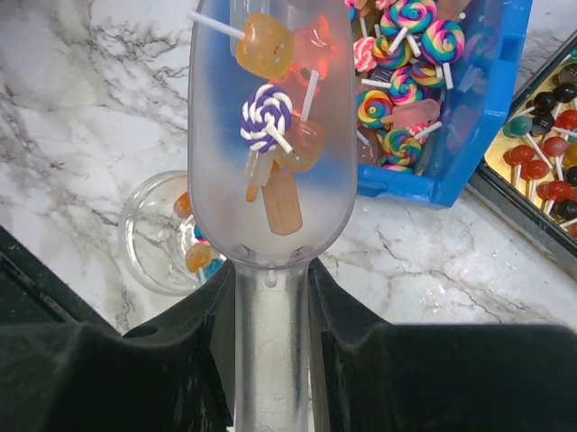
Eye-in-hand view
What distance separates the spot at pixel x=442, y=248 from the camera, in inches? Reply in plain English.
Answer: 10.2 inches.
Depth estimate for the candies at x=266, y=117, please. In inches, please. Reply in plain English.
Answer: The depth is 4.8 inches.
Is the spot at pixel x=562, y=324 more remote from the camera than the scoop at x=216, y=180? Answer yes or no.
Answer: yes
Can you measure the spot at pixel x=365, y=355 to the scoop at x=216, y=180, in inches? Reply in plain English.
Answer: ~3.7 inches
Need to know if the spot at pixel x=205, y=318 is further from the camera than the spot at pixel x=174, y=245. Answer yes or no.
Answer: no
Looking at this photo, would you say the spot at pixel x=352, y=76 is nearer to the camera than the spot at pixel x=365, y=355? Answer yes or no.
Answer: no
